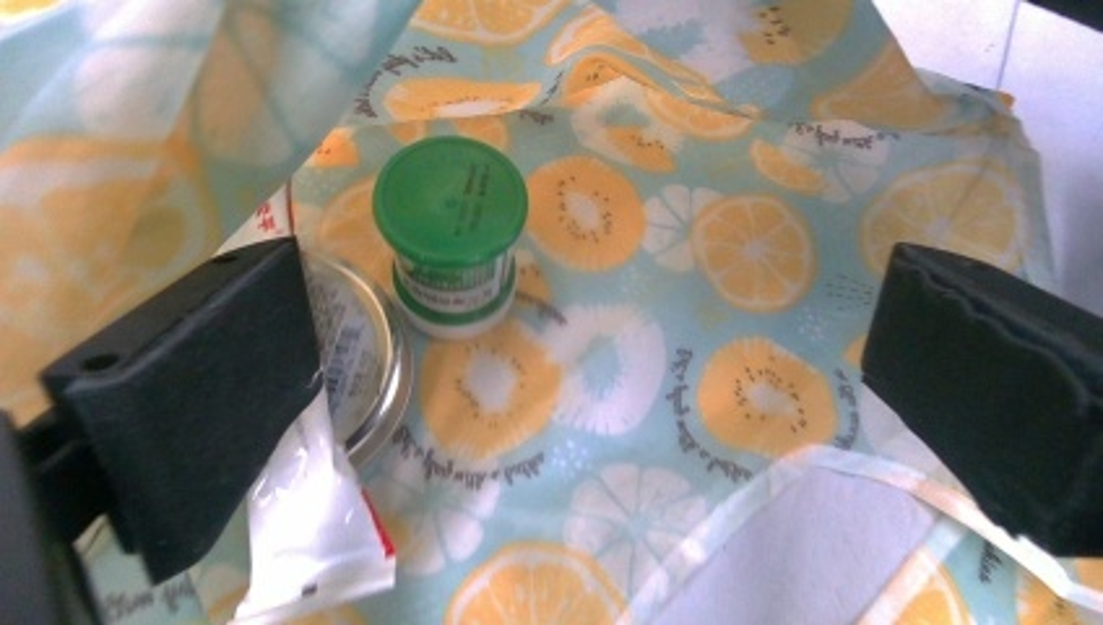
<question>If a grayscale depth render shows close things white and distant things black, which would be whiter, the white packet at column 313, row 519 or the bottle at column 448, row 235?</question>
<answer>The white packet</answer>
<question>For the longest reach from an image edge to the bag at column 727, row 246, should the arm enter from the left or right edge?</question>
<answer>Left</answer>
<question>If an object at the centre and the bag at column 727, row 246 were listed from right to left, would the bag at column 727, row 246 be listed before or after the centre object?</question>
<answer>Before</answer>
